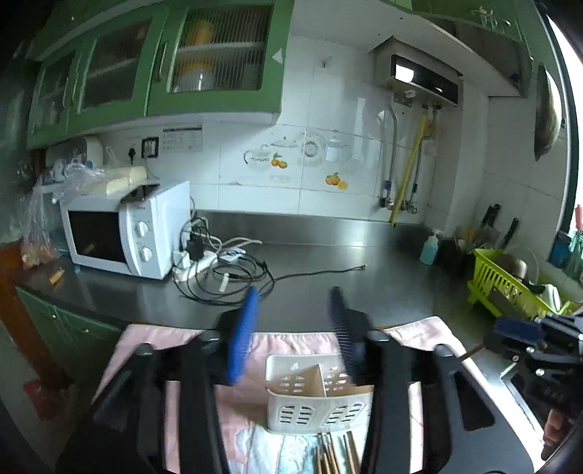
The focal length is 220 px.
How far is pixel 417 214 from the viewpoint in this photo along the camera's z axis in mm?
990

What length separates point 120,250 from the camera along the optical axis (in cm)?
51.9

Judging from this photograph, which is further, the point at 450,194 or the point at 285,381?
the point at 450,194

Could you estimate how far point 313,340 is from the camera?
440 mm

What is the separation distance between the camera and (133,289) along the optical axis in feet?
1.696

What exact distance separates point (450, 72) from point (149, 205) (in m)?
1.187

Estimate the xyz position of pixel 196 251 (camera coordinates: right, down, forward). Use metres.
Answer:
(-0.305, 0.048, 0.657)

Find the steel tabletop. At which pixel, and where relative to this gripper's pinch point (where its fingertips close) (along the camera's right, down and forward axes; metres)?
[364,277], offset (0.248, 0.111, 0.617)

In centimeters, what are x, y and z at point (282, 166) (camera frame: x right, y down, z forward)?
(-4.6, -27.1, 85.7)

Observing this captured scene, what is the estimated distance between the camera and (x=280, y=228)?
92.9 centimetres

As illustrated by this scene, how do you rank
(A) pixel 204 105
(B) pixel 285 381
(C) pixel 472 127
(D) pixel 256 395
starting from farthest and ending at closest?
(C) pixel 472 127, (A) pixel 204 105, (D) pixel 256 395, (B) pixel 285 381

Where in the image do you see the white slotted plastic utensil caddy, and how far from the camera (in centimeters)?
[317,397], 19.3 centimeters

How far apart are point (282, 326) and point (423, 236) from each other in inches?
34.62

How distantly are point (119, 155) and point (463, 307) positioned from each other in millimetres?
1479

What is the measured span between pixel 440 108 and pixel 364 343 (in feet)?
3.592

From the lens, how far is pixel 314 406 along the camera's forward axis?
0.200m

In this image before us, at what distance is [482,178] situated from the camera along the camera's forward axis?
2.610 feet

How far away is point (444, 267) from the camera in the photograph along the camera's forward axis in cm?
85.5

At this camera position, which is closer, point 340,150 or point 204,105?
point 204,105
